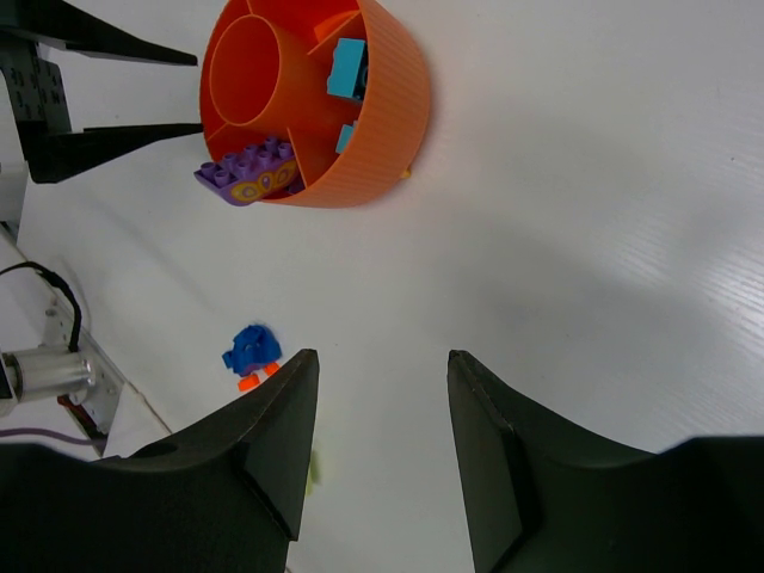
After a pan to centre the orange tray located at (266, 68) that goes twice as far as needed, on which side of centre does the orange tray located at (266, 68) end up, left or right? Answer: right
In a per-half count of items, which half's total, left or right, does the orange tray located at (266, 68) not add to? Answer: right
